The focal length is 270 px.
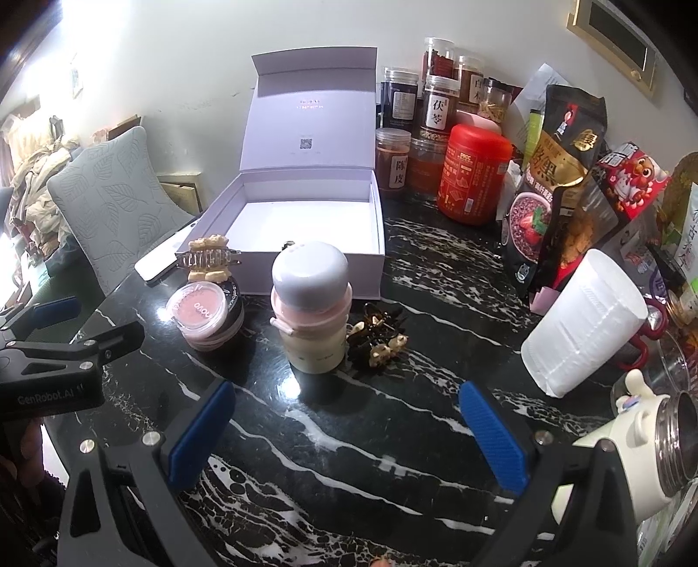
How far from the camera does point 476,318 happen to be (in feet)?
0.878

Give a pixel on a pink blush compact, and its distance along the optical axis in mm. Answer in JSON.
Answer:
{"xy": [198, 307], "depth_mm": 189}

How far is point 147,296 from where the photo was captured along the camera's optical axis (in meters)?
0.279

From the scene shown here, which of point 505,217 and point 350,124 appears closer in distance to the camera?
point 505,217

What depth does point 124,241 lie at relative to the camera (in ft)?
2.089

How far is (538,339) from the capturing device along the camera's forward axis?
21.0 cm

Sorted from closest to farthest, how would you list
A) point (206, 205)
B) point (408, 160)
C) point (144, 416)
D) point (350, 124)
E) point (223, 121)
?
point (144, 416)
point (350, 124)
point (408, 160)
point (223, 121)
point (206, 205)

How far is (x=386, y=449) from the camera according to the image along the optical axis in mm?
181

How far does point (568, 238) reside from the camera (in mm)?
228

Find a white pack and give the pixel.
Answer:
(584, 330)

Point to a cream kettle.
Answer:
(628, 445)

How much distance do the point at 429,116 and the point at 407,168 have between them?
0.104m

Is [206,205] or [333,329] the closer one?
[333,329]

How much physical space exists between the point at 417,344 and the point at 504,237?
0.720ft

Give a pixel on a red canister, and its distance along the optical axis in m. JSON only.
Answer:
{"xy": [473, 173], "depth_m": 0.325}

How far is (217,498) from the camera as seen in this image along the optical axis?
14.5 cm

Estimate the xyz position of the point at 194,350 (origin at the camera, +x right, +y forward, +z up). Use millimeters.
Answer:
(-151, 233, -48)

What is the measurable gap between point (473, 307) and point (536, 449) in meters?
0.238

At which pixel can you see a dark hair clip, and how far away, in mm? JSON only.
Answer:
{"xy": [378, 335], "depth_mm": 213}

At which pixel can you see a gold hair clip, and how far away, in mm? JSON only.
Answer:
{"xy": [209, 256], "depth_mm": 209}

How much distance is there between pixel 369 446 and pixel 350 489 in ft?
0.120

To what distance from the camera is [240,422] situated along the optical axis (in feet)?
0.624

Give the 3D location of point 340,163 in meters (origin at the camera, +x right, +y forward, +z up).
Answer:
(-0.010, 0.383, 0.217)
